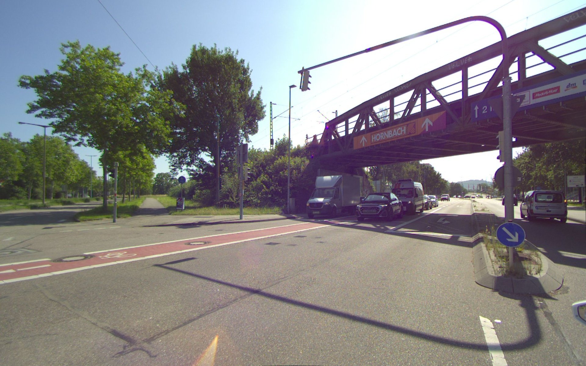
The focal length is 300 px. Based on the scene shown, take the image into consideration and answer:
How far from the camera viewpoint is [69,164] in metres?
73.4

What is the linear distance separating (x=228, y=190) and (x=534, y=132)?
24.0 meters

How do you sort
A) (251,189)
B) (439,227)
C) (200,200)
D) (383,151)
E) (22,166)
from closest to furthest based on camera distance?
(439,227) < (383,151) < (251,189) < (200,200) < (22,166)

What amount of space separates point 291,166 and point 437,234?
18470 mm

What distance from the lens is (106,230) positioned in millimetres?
14149

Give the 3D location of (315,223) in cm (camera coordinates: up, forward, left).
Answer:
(-203, 1666, -112)

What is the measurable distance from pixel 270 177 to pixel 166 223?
46.8 feet

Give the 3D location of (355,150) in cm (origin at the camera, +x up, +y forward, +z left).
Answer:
(279, 2529, -509)

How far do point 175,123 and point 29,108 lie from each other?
12111mm

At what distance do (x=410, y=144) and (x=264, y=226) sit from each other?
13.7 metres

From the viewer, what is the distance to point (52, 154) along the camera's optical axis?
61.8m

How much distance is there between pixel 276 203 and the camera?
84.4 ft

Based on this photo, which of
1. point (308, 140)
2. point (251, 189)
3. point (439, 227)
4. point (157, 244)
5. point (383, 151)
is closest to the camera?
point (157, 244)

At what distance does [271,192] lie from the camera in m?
26.7

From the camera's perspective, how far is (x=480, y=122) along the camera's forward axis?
52.5 feet

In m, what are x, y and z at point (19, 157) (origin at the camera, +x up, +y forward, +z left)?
(4.39, 49.50, 45.39)

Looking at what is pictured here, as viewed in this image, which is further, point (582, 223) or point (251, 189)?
point (251, 189)

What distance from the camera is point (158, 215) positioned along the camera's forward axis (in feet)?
72.9

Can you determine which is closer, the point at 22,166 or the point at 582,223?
the point at 582,223

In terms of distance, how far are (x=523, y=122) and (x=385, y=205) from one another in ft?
28.4

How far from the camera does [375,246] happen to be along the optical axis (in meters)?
8.98

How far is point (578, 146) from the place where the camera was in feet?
114

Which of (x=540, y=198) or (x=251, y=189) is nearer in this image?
(x=540, y=198)
